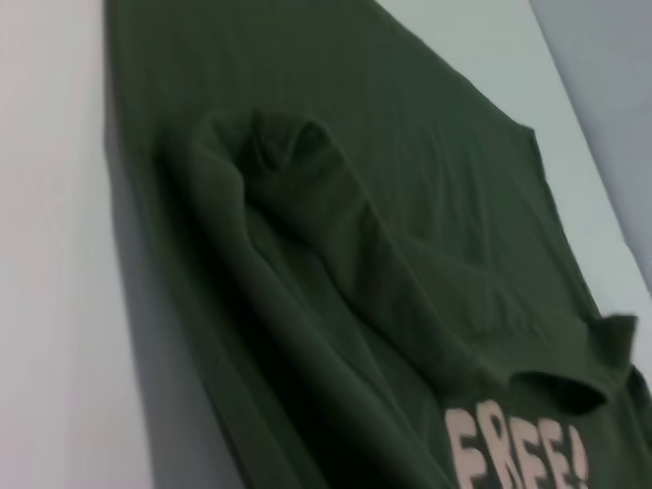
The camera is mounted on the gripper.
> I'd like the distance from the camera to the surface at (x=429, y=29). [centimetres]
I'd estimate 55.1 cm.
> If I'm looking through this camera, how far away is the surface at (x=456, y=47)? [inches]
Its depth is about 23.4 in.
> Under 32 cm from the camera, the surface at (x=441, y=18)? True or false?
false
